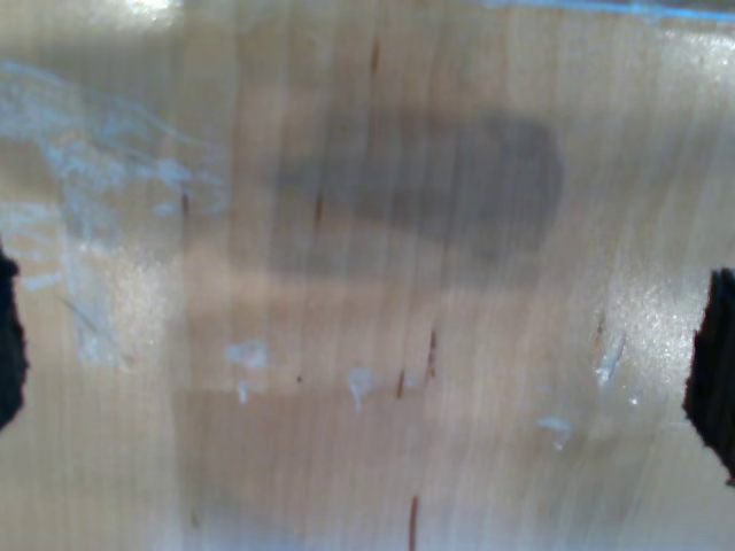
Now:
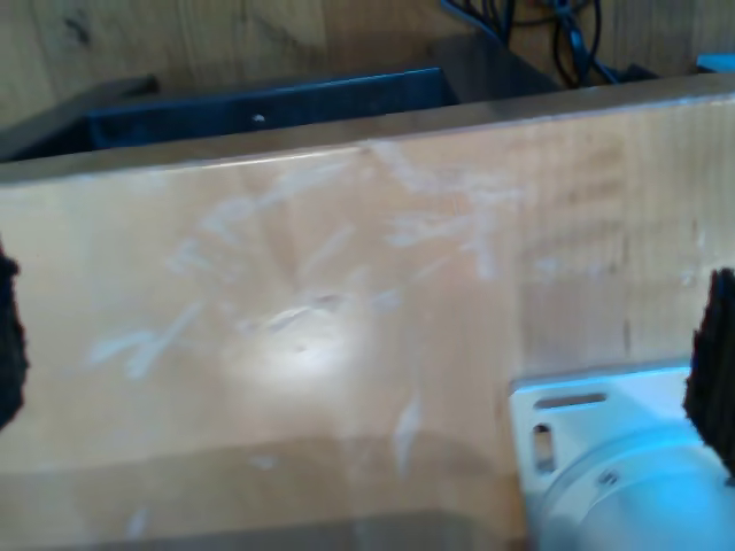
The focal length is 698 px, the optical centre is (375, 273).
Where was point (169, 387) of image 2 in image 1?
out of view
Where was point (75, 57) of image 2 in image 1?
out of view
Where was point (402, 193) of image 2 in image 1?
out of view
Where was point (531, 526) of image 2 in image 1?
out of view
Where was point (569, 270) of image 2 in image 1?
[299, 376]
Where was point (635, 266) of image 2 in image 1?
[451, 393]
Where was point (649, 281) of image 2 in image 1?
[477, 429]
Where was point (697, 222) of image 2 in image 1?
[606, 323]
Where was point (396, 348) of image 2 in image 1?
out of view
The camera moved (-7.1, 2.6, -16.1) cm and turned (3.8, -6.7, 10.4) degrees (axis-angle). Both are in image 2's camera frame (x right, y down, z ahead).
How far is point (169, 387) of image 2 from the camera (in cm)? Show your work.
Match in image 1: out of view, so can't triangulate
Depth by eye ≈ 30.2 cm
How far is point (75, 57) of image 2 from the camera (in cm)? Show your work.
Match in image 1: out of view, so can't triangulate
Depth by eye ≈ 99.0 cm
